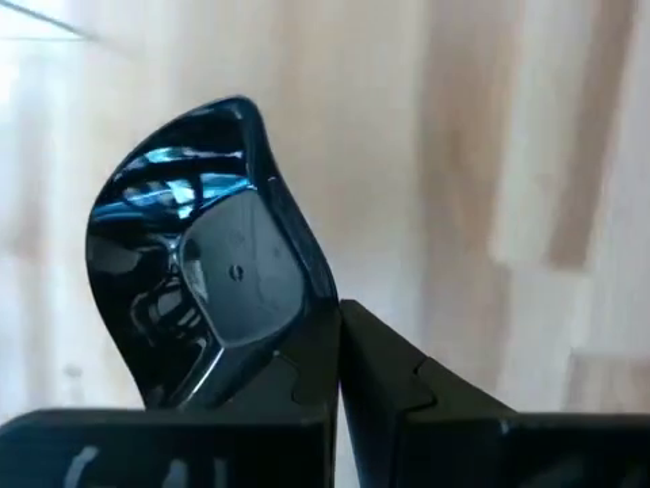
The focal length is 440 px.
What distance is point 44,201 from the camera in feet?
0.866

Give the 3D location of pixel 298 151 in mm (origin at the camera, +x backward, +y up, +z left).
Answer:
(-229, 48, 14)

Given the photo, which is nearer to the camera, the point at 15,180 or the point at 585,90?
the point at 585,90

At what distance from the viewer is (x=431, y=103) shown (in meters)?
0.213

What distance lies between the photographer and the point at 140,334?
0.424ft

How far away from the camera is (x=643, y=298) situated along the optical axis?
0.208 metres

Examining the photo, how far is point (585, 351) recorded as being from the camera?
0.217 m

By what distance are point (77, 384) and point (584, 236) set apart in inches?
12.21

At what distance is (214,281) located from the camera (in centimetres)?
12.3

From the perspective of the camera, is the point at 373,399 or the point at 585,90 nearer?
the point at 373,399

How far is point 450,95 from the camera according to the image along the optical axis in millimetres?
210

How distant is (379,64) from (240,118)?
0.399ft

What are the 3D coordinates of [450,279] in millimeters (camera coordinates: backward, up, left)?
(-224, -18, -63)

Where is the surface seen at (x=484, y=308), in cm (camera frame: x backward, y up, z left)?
(-22.4, -3.2, -8.0)

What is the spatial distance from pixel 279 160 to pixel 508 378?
16.3 centimetres

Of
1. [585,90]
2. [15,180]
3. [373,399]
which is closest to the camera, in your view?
[373,399]

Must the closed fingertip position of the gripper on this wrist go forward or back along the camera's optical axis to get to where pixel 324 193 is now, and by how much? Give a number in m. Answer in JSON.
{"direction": "forward", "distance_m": 0.120}

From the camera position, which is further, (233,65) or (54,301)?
(54,301)

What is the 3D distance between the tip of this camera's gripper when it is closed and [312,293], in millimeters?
13

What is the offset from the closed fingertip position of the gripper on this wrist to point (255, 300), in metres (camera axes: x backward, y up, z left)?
(-0.012, 0.005, 0.024)

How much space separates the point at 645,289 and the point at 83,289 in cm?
30.7

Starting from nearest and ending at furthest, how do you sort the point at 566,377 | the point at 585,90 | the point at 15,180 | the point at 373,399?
the point at 373,399 < the point at 585,90 < the point at 566,377 < the point at 15,180

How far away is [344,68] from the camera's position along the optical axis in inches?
8.57

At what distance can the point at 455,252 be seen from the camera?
222 millimetres

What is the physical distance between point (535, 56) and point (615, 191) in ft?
0.233

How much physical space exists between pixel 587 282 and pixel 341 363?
0.566 ft

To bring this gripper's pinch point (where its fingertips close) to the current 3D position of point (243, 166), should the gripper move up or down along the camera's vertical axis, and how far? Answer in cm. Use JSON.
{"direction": "up", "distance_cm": 4.1}
